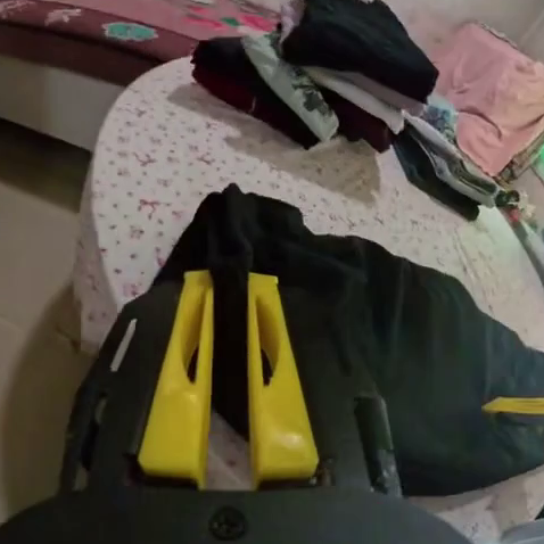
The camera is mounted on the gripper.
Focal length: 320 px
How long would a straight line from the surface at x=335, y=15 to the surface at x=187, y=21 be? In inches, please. About 41.8 inches
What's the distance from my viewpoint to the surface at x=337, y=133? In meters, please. About 0.757 meters
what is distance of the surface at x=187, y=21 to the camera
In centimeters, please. About 117.0 centimeters
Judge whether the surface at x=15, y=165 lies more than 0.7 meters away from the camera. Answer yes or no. Yes
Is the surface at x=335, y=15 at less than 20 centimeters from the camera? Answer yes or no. No
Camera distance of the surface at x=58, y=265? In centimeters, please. About 110.0 centimeters
